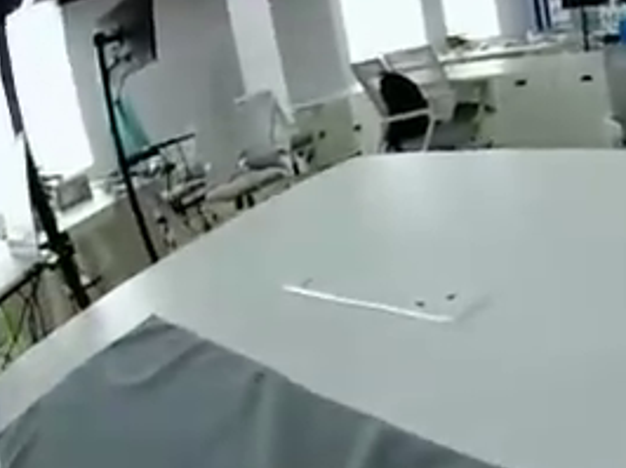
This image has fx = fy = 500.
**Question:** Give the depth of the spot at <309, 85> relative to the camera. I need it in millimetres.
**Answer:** 4682 mm.

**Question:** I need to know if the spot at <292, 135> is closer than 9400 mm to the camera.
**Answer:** Yes.

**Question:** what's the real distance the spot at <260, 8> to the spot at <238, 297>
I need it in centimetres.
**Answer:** 431.2 cm.

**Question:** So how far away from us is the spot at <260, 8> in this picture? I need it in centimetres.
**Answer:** 440.0 cm.

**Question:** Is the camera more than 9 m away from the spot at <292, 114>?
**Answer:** No.

